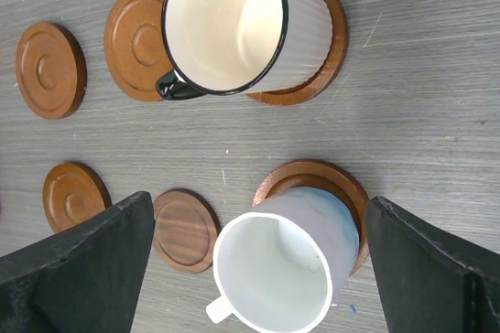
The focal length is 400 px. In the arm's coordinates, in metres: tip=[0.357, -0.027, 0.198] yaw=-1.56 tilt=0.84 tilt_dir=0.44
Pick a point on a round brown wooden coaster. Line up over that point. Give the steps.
Round brown wooden coaster: pixel (186, 219)
Spot straight below the gripper: (361, 149)
Offset right in the picture ~ -0.175 m
Offset up in the picture ~ -0.079 m
Picture right, in the arm's axes = (cos(yaw), sin(yaw)) = (cos(-1.56), sin(-1.56)) = (0.011, -1.000)
Picture up, in the arm's axes = (-sin(yaw), cos(yaw)) = (1.000, 0.011)
Move = offset right * picture right + offset up * picture up = -0.175 * (0.011, -1.000) + (-0.079) * (1.000, 0.011) = (-0.081, 0.174) m
Goal = tip + move = (0.357, -0.027) + (-0.081, 0.174) = (0.276, 0.147) m
Distance to move = sqrt((-0.081)**2 + 0.174**2) = 0.192 m
Already lined up (within 0.02 m)? 0.192 >= 0.02, so no
